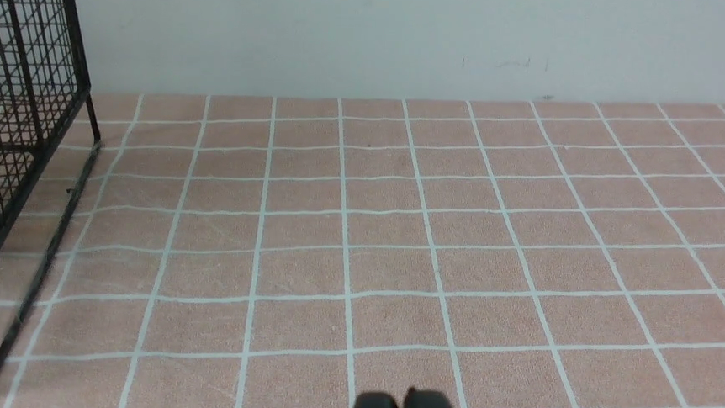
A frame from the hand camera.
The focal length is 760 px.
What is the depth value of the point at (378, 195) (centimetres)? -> 48.1 centimetres
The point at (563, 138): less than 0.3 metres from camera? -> no
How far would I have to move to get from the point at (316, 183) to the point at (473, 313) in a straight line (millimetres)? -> 150 millimetres
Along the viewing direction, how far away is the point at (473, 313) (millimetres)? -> 392 millimetres
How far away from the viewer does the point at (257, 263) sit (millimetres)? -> 426 millimetres
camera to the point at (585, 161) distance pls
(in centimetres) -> 51.3 centimetres
